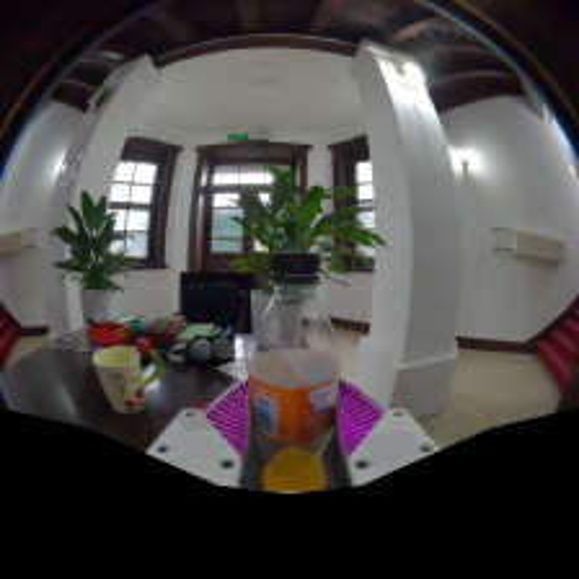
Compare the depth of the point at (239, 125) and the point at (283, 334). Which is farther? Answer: the point at (239, 125)
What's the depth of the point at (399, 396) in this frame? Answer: approximately 1.05 metres
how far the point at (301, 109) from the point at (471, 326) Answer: approximately 3.82 metres
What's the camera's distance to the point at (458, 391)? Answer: approximately 1.29 metres
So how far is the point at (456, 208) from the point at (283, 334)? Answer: approximately 1.38 metres
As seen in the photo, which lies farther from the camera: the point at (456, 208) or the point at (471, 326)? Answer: the point at (471, 326)
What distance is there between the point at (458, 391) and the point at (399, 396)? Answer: approximately 0.84 metres
